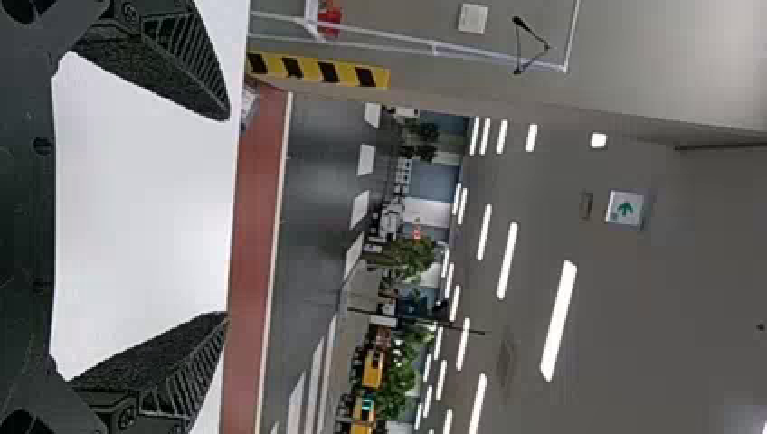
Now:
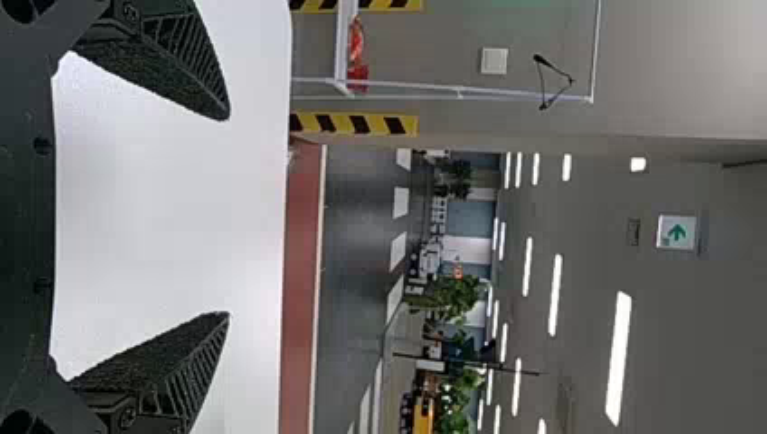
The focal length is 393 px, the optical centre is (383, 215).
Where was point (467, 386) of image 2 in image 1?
[417, 341]
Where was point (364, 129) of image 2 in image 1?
[333, 78]
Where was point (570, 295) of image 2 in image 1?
[521, 262]
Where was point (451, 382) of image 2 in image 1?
[402, 337]
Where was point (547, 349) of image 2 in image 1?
[494, 311]
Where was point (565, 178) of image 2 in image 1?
[529, 148]
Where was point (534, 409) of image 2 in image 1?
[477, 365]
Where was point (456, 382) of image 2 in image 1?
[407, 337]
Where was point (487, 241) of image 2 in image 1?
[448, 205]
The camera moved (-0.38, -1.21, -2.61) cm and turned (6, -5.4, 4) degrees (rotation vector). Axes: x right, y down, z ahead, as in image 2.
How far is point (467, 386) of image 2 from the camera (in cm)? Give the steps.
Match in image 1: (417, 341)
Lens distortion: small
With the camera's turn undone = (417, 341) rotated by (-6, 5.4, -4) degrees = (468, 386)
Parallax in x = 468 − 467 = 1 px, too small to triangulate
Estimated depth ≈ 1175.5 cm
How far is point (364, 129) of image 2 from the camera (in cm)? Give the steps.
Match in image 1: (333, 78)
Lens distortion: small
With the camera's turn undone = (333, 78) rotated by (-6, 5.4, -4) degrees = (364, 126)
Parallax in y = 126 − 129 = -3 px, too small to triangulate
Estimated depth ≈ 207.4 cm
